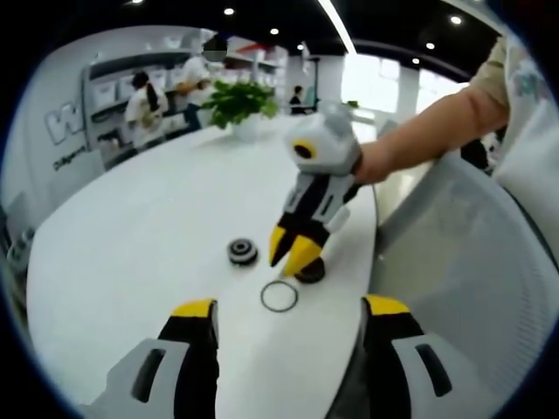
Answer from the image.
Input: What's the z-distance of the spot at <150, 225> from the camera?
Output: 0.31 m
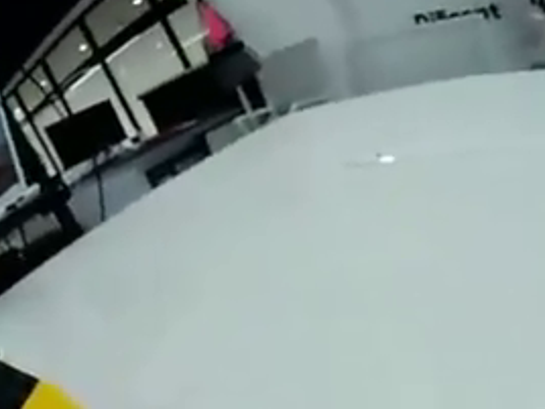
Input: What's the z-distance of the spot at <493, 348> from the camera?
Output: 0.16 m
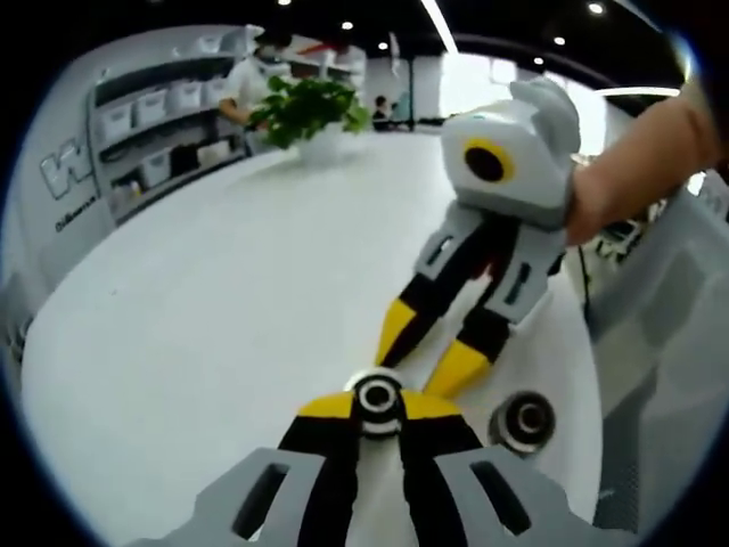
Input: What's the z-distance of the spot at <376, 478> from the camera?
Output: 0.10 m
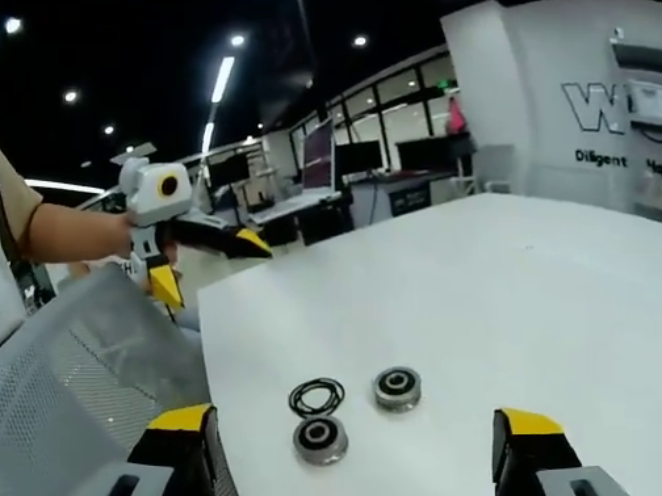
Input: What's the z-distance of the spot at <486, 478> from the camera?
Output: 0.12 m
